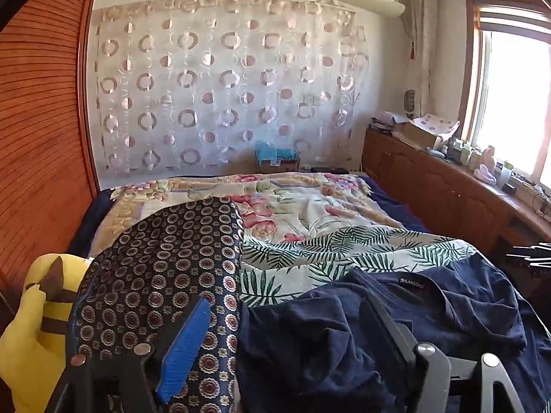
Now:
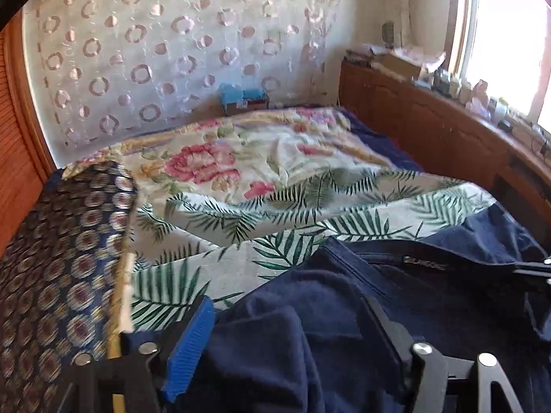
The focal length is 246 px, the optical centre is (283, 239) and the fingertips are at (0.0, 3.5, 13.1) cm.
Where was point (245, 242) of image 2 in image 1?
[303, 265]
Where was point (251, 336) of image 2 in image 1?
[318, 305]
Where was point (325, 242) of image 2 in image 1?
[353, 269]
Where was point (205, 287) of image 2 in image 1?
[279, 287]
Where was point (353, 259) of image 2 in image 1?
[370, 279]
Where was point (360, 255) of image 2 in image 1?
[374, 277]
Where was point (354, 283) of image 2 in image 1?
[371, 292]
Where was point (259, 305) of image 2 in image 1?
[316, 294]
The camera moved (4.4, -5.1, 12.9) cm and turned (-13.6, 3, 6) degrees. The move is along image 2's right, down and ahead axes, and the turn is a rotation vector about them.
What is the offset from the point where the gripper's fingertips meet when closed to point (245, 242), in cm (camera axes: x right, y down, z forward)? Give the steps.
Same point in image 1: (303, 265)
Lens distortion: small
Corrected for the turn = (303, 265) rotated by (13.6, -3, -6) degrees = (290, 205)
Parallax in x = 290 − 245 = 45 px
Pixels from centre = 290 − 283 = 7 px
Depth = (focal length × move right − pixels from centre × move ahead) ÷ parallax = (246 × 4.4 − 7 × 12.9) ÷ 45 = (1082.4 − 90.3) ÷ 45 = 992.1 ÷ 45 = 22.0 cm
Right of the camera = (x − centre x) × depth ÷ focal length = (245 − 283) × 22.0 ÷ 246 = -3.4 cm
Down from the camera = (y − centre y) × depth ÷ focal length = (242 − 239) × 22.0 ÷ 246 = 0.3 cm
Offset = (right, down, depth) − fingertips = (-3.4, 0.3, 22.0) − (0.0, 3.5, 13.1) = (-3.4, -3.2, 8.9) cm
Between the fingers? no
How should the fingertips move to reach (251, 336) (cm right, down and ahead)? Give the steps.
Same point in image 1: (318, 305)
Lens distortion: small
Corrected for the turn = (318, 305) rotated by (13.6, -3, -6) degrees = (307, 242)
Parallax in y = 242 − 336 = -94 px
Pixels from centre = 242 − 239 = 3 px
Depth = (focal length × move down − pixels from centre × move ahead) ÷ parallax = (246 × (-5.1) − 3 × 12.9) ÷ (-94) = (-1254.6 − 38.7) ÷ (-94) = -1293.3 ÷ (-94) = 13.8 cm
Right of the camera ≈ -1.9 cm
Down from the camera ≈ 5.8 cm
Offset = (right, down, depth) − fingertips = (-1.9, 5.8, 13.8) − (0.0, 3.5, 13.1) = (-1.9, 2.3, 0.7) cm
Between the fingers? no
